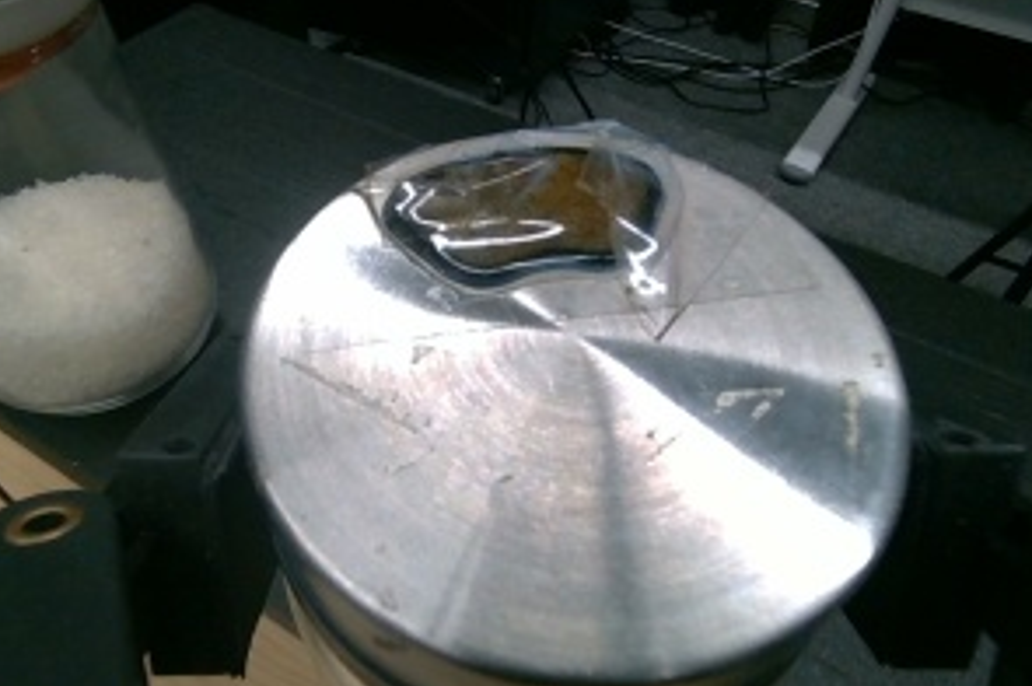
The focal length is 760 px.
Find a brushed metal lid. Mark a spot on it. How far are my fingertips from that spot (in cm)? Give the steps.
Where the fingertips would meet: at (521, 357), depth ≈ 11.2 cm
Brushed metal lid: at (561, 432), depth ≈ 6.7 cm
Forward = object depth - fingertip depth = 6.7 - 11.2 = -4.5 cm
Right of the fingertips ≈ 0.0 cm
Down from the fingertips ≈ 0.4 cm
Straight-line distance = √(forward² + right² + down²) = √((-4.5)² + 0.0² + 0.4²) = 4.5 cm
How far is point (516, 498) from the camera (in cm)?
6.3
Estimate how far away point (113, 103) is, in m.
0.156
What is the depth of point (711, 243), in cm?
8.1
